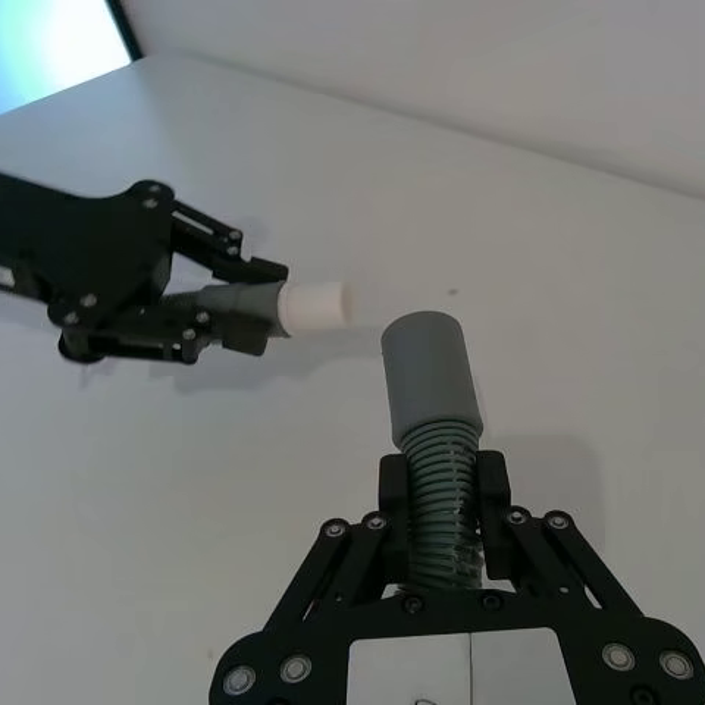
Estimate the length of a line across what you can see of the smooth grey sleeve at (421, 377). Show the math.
Physical size: about 2.6 cm
Edges: (387, 382), (470, 372)
Size in pixels = sqrt((470 - 387)^2 + (382 - 372)^2) = 84 px
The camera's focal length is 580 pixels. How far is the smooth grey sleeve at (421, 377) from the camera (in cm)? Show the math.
Distance from the camera = focal length * physical size / size in pixels = 580 * 2.6 / 84 = 18.0 cm
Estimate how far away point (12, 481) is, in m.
0.292
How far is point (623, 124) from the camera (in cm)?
44.7
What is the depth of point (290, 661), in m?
0.103
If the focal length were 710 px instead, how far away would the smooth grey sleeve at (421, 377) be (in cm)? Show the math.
Distance from the camera = focal length * physical size / size in pixels = 710 * 2.6 / 84 = 22.0 cm
